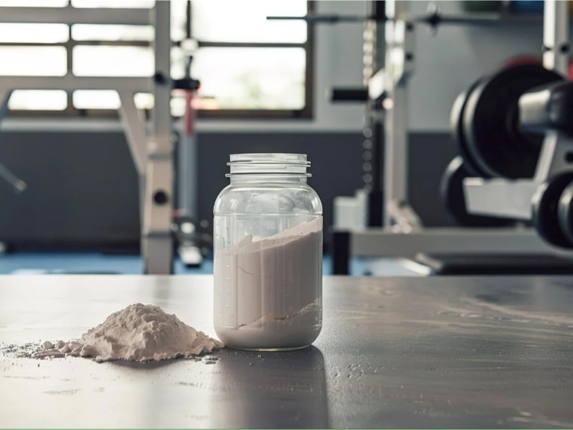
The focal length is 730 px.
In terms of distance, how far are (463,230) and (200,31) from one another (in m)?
3.12

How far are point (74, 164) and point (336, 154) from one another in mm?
1939

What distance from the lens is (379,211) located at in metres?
3.51

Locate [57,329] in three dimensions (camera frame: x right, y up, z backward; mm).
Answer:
(-200, -99, -638)

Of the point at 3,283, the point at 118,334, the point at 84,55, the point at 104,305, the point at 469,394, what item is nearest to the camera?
the point at 469,394

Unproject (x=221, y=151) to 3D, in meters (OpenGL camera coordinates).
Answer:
(-0.48, 0.47, -5.49)

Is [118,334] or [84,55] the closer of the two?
[118,334]

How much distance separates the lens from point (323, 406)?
0.39 m

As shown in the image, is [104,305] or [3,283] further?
[3,283]

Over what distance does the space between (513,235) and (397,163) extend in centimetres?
87

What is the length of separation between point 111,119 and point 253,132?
1.05 metres

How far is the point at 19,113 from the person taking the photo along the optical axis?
5.37 meters

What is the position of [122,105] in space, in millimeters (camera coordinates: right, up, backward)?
(-544, 363, -2442)

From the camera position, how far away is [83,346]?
524mm

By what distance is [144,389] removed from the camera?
1.40 ft

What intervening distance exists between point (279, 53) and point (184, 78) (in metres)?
3.16

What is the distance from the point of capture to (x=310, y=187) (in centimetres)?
58

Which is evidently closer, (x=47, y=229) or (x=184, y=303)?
(x=184, y=303)

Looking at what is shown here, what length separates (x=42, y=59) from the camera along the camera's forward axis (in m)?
5.30

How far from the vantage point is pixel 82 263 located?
459 cm

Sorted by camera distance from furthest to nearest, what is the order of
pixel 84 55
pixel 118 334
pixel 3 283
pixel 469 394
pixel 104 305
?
pixel 84 55 > pixel 3 283 > pixel 104 305 > pixel 118 334 > pixel 469 394

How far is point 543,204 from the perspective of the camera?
196 cm

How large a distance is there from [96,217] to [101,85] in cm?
313
